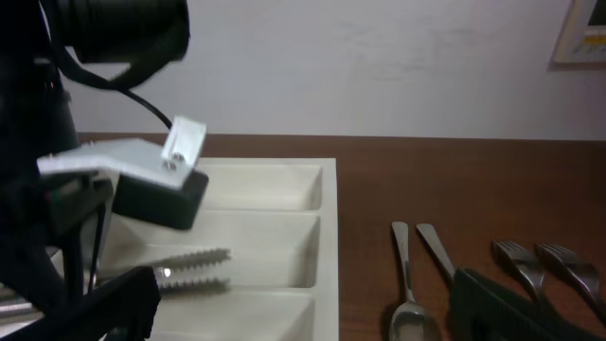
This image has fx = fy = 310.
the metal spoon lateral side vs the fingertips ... Right
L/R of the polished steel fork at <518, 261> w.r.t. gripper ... Right
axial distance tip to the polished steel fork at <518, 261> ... 16.7 centimeters
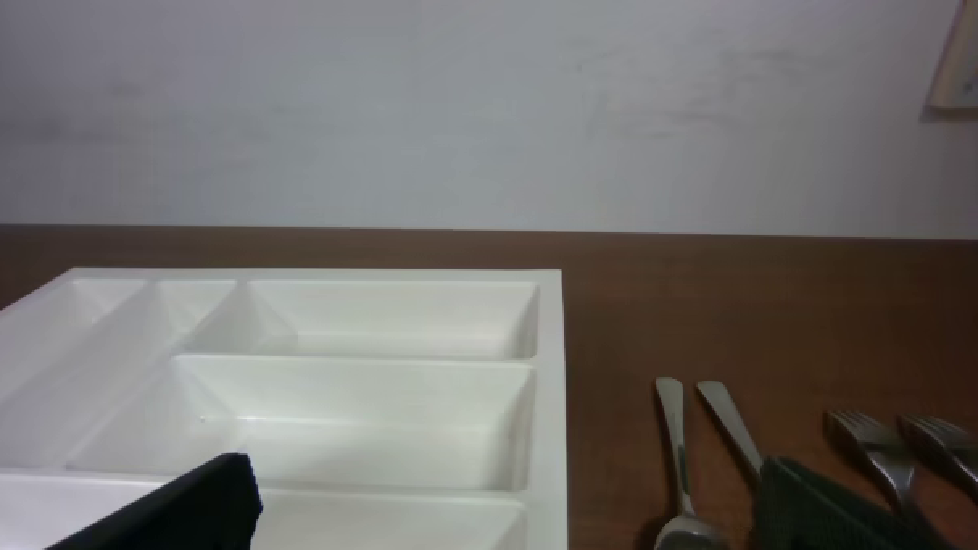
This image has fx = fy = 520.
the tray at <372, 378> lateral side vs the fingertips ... Left
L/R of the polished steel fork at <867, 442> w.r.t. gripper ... Right
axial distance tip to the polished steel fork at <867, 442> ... 17.2 centimeters
